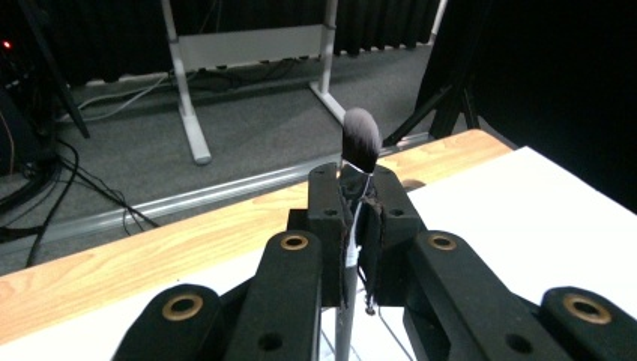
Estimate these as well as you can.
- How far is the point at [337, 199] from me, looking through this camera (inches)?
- 3.4 inches
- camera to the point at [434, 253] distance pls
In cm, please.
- 6.8 centimetres
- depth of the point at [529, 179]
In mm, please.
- 514 millimetres
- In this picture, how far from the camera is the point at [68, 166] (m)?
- 1.308 metres
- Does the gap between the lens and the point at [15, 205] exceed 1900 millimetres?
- no
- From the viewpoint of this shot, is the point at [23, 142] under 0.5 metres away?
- no
